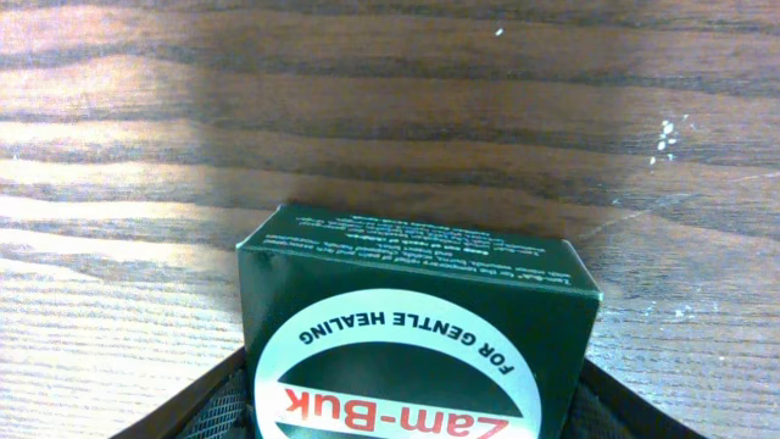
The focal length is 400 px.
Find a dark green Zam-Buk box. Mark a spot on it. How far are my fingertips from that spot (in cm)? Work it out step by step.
Where the fingertips would meet: at (389, 361), depth ≈ 9.5 cm
Dark green Zam-Buk box: at (418, 322), depth ≈ 6.9 cm
Ahead = object depth - fingertip depth = 6.9 - 9.5 = -2.6 cm
Right of the fingertips ≈ 0.5 cm
Down from the fingertips ≈ -1.6 cm
Total distance = √(ahead² + right² + down²) = √((-2.6)² + 0.5² + (-1.6)²) = 3.1 cm
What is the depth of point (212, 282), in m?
0.103
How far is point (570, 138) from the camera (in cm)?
8.1
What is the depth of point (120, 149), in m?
0.094
